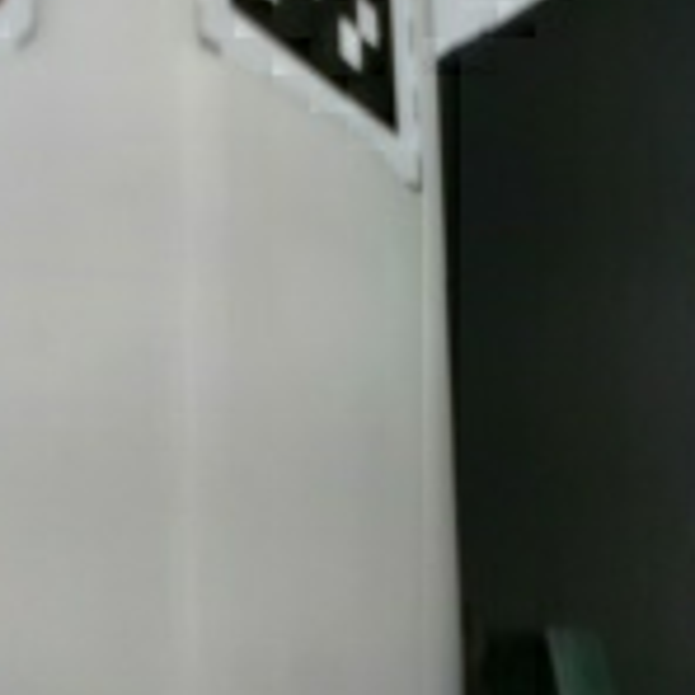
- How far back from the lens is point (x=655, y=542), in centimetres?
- Approx. 21.7 cm
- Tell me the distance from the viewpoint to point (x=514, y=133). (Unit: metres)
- Approx. 0.266 m
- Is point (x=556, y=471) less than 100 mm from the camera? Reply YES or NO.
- NO
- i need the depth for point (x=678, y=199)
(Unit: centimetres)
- Approx. 24.8 cm
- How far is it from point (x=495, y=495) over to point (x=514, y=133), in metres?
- Approx. 0.081 m
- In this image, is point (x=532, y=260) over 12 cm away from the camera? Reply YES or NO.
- YES
